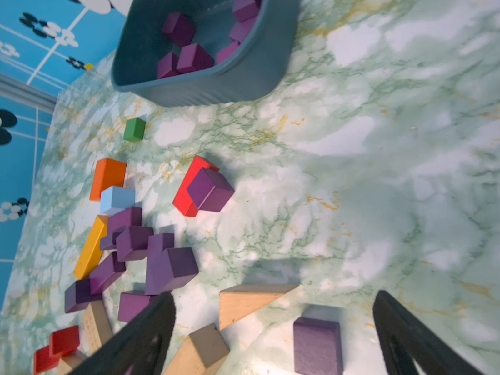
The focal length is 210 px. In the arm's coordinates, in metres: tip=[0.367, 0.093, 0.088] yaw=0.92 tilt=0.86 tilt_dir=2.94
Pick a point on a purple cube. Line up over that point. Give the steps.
Purple cube: pixel (317, 344)
Where the gripper would land: (315, 281)
Error right in the image ≈ 0.003 m
Error up in the image ≈ -0.035 m
Image right, in the arm's axes = (cos(yaw), sin(yaw)) = (cos(0.92), sin(0.92)) = (0.606, 0.796)
Image up, in the arm's axes = (-sin(yaw), cos(yaw)) = (-0.796, 0.606)
Move = error right × image right + error up × image up = 0.003 × (0.606, 0.796) + (-0.035) × (-0.796, 0.606) = (0.030, -0.019) m
Target = tip + move = (0.367, 0.093) + (0.030, -0.019) = (0.397, 0.074) m
Length of the move = √(0.030² + (-0.019)²) = 0.036 m
Lined up already (within 0.02 m)? 0.036 ≥ 0.02, so no
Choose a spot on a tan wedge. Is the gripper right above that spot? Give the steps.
Tan wedge: pixel (249, 302)
Where the gripper would land: (315, 281)
Error right in the image ≈ -0.043 m
Error up in the image ≈ -0.014 m
Image right, in the arm's axes = (cos(yaw), sin(yaw)) = (cos(0.92), sin(0.92)) = (0.606, 0.796)
Image up, in the arm's axes = (-sin(yaw), cos(yaw)) = (-0.796, 0.606)
Move = error right × image right + error up × image up = -0.043 × (0.606, 0.796) + (-0.014) × (-0.796, 0.606) = (-0.015, -0.043) m
Target = tip + move = (0.367, 0.093) + (-0.015, -0.043) = (0.352, 0.050) m
Length of the move = √((-0.015)² + (-0.043)²) = 0.046 m
Lined up (within 0.02 m)? 0.046 ≥ 0.02, so no
